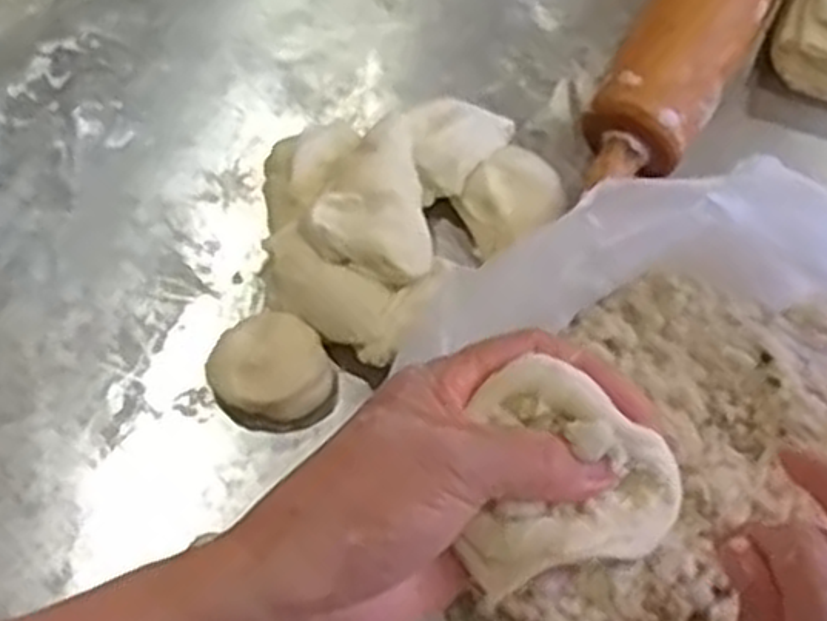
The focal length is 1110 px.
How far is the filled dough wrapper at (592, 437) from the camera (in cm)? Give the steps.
Edge pixels: (520, 356), (520, 588)
Real span ≈ 7.6 cm
Apparent span = 588 - 356 = 232 px
Depth = focal length · real span / apparent span = 1110 · 7.6 / 232 = 36.4 cm
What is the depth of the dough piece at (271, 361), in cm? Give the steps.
Edge pixels: (205, 367), (336, 367)
Real span ≈ 5.9 cm
Apparent span = 336 - 205 = 131 px
Depth = focal length · real span / apparent span = 1110 · 5.9 / 131 = 50.0 cm
